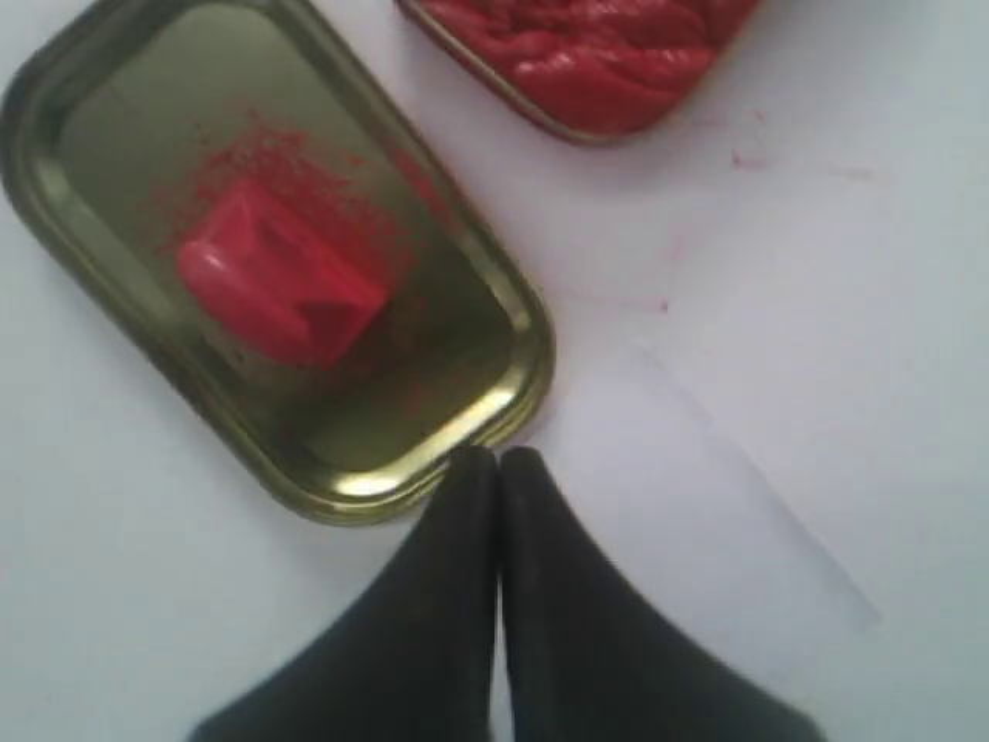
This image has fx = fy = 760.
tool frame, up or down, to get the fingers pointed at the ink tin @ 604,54 up
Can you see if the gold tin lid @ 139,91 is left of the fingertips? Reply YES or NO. YES
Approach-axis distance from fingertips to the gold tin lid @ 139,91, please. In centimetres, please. around 9.6 cm
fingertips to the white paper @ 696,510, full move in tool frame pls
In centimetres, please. 5.6 cm right, 4.5 cm down and 7.4 cm forward
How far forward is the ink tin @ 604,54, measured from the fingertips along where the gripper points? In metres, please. around 0.090 m
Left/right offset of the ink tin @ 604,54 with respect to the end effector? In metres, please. 0.028 m right
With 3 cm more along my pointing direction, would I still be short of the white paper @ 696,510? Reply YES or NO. YES
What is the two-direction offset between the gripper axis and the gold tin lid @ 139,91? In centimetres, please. 8.5 cm left and 6.1 cm up
